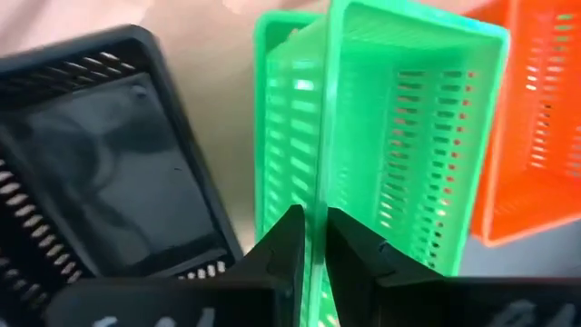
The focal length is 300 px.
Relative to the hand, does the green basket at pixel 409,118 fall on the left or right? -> Right, judging by the image.
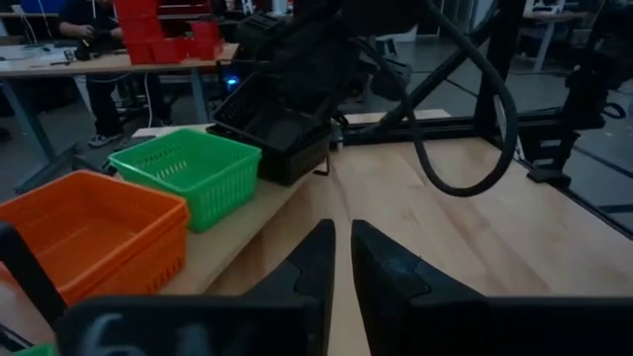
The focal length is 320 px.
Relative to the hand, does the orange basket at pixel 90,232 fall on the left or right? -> Left, judging by the image.
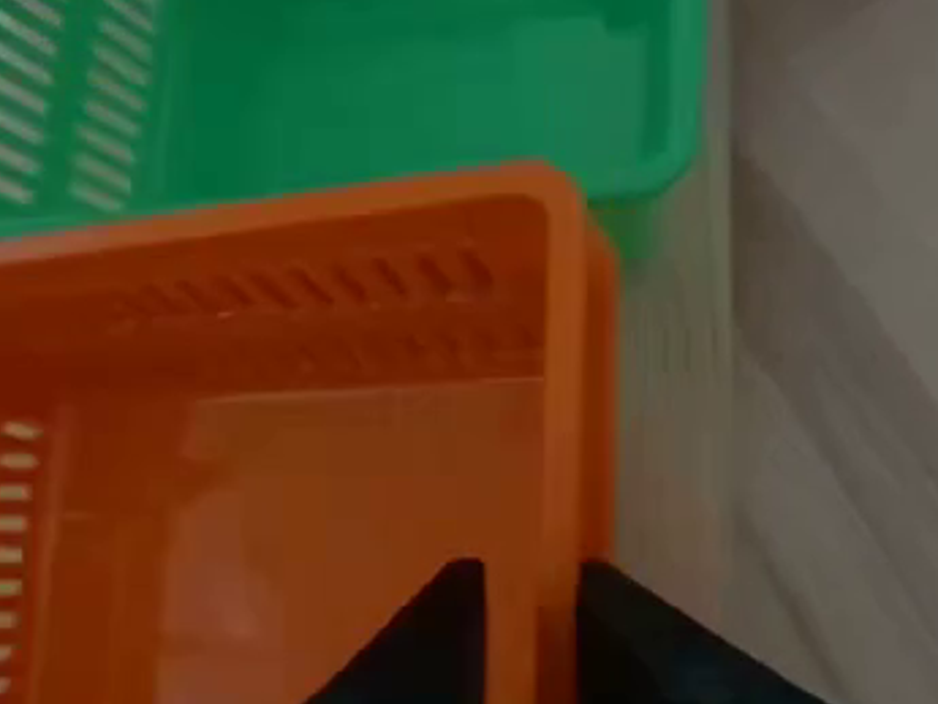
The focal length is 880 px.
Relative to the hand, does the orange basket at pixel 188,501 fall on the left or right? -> Left, judging by the image.
